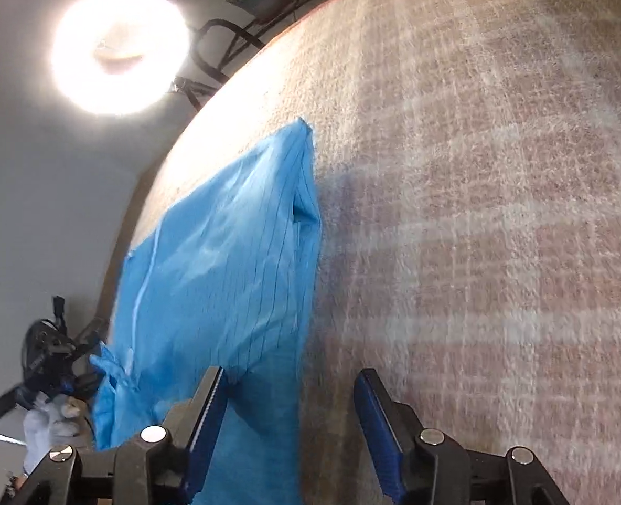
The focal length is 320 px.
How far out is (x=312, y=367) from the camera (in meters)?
0.139

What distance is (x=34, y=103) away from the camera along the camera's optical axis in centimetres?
153.0

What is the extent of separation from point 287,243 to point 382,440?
0.089m

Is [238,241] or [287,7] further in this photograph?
[287,7]

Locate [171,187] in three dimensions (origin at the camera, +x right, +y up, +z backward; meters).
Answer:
(-0.207, 0.103, -0.455)

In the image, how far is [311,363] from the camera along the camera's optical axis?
0.462 ft

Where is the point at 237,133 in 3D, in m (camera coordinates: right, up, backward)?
(-0.076, 0.130, -0.329)

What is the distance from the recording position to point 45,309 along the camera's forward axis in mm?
1842

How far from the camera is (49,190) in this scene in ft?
6.303

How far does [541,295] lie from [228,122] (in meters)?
0.373

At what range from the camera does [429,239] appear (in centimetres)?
12.0

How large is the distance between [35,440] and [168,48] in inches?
30.12

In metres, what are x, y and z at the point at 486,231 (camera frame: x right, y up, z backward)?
(0.063, 0.009, -0.104)

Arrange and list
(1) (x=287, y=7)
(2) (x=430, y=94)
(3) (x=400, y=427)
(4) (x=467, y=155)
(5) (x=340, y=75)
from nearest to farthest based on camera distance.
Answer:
(3) (x=400, y=427)
(4) (x=467, y=155)
(2) (x=430, y=94)
(5) (x=340, y=75)
(1) (x=287, y=7)

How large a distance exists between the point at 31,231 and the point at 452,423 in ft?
9.092

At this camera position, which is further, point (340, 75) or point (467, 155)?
point (340, 75)

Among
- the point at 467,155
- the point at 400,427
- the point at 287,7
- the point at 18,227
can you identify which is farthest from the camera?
the point at 18,227

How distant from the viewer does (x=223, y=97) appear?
0.447 meters

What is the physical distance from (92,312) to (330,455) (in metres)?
2.692

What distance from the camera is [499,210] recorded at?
103 millimetres

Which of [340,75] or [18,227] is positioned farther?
[18,227]

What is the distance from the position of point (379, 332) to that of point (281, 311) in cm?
4.0

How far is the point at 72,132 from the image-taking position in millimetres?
1931
